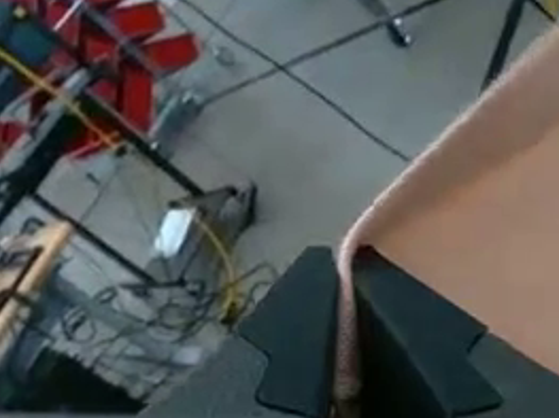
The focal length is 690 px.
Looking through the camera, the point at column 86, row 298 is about 294 cm away.
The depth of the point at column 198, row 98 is 495 cm.
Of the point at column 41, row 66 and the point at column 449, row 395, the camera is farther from the point at column 41, row 66.
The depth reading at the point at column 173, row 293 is 331 cm.
